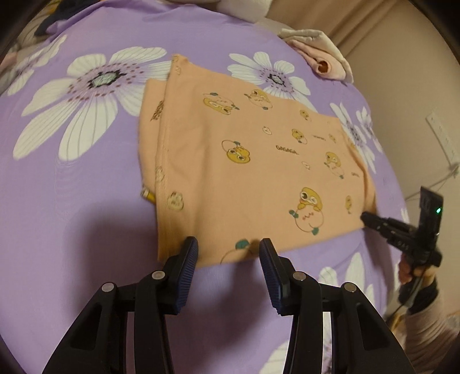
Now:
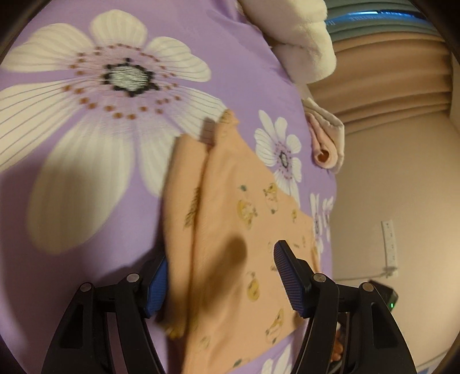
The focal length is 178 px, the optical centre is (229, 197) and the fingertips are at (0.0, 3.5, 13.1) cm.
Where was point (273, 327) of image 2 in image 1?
[302, 210]
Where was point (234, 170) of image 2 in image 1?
[198, 86]
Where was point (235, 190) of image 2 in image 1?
[202, 95]
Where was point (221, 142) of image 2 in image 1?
[177, 75]
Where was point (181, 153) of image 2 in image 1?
[147, 91]
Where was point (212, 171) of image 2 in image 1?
[171, 89]
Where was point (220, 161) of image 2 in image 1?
[178, 83]
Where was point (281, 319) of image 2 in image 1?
[313, 200]
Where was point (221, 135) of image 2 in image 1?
[174, 69]
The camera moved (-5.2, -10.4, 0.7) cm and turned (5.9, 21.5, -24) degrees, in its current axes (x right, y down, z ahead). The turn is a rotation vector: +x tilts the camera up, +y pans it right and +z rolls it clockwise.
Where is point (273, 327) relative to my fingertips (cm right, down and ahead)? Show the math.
Match in image 1: (302, 210)
Lens distortion: too large to triangulate
Depth by eye ≈ 15.8 cm
Right of the camera ≈ 5.0 cm
Down from the camera ≈ 14.8 cm
Offset = (right, down, depth) - fingertips = (5.0, 14.8, 15.8) - (0.0, 3.5, 13.1) = (5.0, 11.3, 2.7) cm
Would closing now pinch that exact spot? no
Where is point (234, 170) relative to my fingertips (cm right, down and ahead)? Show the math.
Match in image 1: (198, 86)
Lens distortion: too large to triangulate
Depth by eye ≈ 16.3 cm
Right of the camera = (x - centre x) · depth / focal length = (234 - 229) · 16.3 / 178 = 0.5 cm
Down from the camera = (y - centre y) · depth / focal length = (170 - 197) · 16.3 / 178 = -2.5 cm
Offset = (right, down, depth) - fingertips = (0.5, -2.5, 16.3) - (0.0, 3.5, 13.1) = (0.5, -6.0, 3.2) cm
Would closing now pinch that exact spot? no
